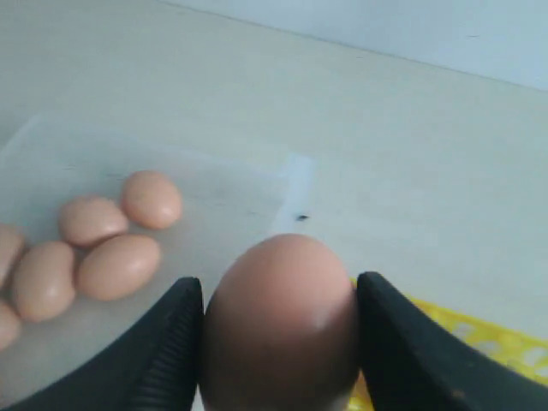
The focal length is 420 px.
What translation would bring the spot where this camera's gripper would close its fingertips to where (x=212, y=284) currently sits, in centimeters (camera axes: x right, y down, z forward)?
(-4.8, 4.1, 20.7)

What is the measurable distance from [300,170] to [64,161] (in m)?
0.22

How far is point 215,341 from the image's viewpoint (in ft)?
0.35

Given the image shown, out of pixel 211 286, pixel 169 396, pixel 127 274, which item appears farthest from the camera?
pixel 211 286

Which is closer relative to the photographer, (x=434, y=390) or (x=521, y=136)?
(x=434, y=390)

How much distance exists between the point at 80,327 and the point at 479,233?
31.8cm

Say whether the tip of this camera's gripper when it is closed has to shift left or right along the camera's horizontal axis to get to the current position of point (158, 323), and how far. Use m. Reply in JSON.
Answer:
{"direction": "left", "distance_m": 0.026}

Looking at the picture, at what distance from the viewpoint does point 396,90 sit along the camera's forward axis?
1.431 feet

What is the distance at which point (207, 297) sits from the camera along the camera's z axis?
0.32 meters

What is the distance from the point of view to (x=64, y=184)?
0.38m

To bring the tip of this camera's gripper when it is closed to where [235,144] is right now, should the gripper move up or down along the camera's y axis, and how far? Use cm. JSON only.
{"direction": "up", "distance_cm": 7.6}

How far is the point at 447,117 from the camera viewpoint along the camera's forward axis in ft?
1.36

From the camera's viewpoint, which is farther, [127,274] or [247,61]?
[247,61]

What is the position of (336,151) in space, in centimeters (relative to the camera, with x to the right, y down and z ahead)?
(6.1, -3.4, 39.5)

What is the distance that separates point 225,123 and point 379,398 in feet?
1.14

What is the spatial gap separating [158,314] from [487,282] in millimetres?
301

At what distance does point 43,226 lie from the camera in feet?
1.18

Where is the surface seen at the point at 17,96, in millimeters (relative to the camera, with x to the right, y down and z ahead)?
(-269, -98, 450)

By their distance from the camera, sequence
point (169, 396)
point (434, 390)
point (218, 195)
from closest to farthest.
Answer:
point (434, 390) < point (169, 396) < point (218, 195)

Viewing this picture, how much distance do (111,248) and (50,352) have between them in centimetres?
8.9

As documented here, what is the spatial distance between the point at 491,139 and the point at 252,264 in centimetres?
35.8

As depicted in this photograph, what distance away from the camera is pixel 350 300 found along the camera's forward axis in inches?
4.27

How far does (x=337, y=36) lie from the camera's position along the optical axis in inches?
18.47

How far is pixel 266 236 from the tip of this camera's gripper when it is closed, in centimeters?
22.8

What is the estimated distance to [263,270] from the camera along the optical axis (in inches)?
4.39

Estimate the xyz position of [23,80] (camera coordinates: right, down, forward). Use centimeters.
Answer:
(-27.0, -11.8, 46.2)

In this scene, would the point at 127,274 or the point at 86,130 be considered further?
the point at 86,130
